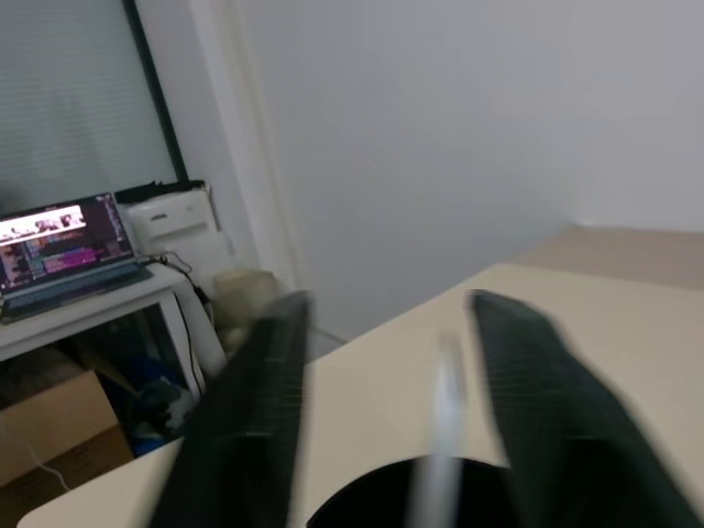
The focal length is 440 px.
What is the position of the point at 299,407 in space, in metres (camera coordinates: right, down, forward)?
(-0.011, 0.029, 0.087)

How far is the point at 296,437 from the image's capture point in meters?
0.08

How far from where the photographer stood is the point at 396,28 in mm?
834

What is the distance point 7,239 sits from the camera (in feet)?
3.82

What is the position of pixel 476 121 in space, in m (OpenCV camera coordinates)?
(0.224, -0.259, 0.786)

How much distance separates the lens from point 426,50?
0.81m

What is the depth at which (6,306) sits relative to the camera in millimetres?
1098

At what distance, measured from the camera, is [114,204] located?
1398 millimetres

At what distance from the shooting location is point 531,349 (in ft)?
0.26

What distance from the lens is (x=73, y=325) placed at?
0.97 metres

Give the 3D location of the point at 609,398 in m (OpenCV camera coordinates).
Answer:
(0.041, 0.021, 0.069)

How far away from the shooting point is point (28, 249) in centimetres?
119.4
